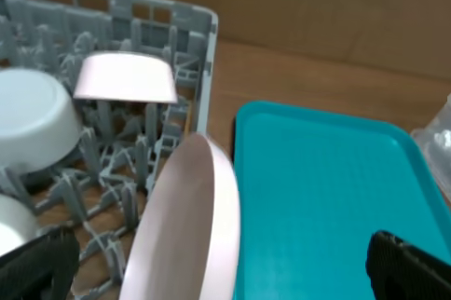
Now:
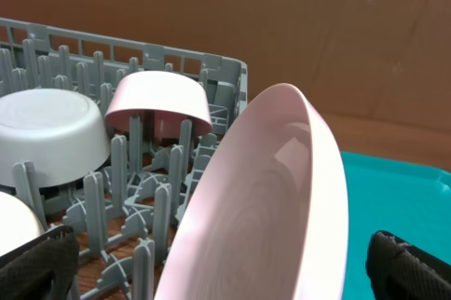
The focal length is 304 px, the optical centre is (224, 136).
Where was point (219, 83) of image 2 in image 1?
[190, 33]
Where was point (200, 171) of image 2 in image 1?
[170, 138]
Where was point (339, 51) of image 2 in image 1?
out of view
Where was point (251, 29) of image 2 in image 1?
out of view
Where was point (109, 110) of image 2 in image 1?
[76, 93]
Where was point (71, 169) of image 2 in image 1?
[47, 156]
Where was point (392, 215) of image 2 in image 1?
[338, 173]
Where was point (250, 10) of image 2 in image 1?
out of view
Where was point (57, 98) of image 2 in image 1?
[23, 84]
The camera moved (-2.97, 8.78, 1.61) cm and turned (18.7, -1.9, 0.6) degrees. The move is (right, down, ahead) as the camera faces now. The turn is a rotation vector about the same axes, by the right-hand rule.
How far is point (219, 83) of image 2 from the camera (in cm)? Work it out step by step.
Match in image 1: (190, 33)
Lens distortion: small
Without the rotation = (190, 33) rotated by (-18.7, 1.9, -0.6) degrees = (201, 136)
Shift in y = 136 - 83 = 53 px
Pixels from centre = 136 - 136 = 0 px
Depth = (focal length * move down - pixels from centre * move ahead) / shift = (304 * 8.78 - 0 * 1.61) / 53 = (2669.12 - 0) / 53 = 2669.12 / 53 = 50.4 cm
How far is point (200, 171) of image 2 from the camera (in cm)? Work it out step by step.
Match in image 1: (170, 138)
Lens distortion: small
Without the rotation = (170, 138) rotated by (-18.7, 1.9, -0.6) degrees = (178, 241)
Shift in y = 241 - 171 = 70 px
Pixels from centre = 241 - 136 = 105 px
Depth = (focal length * move down - pixels from centre * move ahead) / shift = (304 * 8.78 - 105 * 1.61) / 70 = (2669.12 - 169.05) / 70 = 2500.07 / 70 = 35.7 cm
